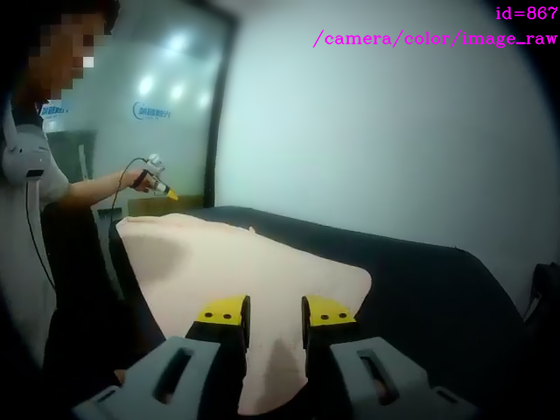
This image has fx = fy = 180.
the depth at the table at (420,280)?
26.9 centimeters
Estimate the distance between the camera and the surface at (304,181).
77.2 centimeters
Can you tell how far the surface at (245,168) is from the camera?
97.0 centimeters
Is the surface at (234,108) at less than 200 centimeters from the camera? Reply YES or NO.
YES
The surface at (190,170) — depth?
105.5 centimeters
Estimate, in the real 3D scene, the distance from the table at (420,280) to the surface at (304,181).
59.2 centimeters
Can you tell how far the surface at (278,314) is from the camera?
20.7 centimeters
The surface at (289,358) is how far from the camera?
13.8 centimeters
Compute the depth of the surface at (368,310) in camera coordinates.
21.2 centimeters
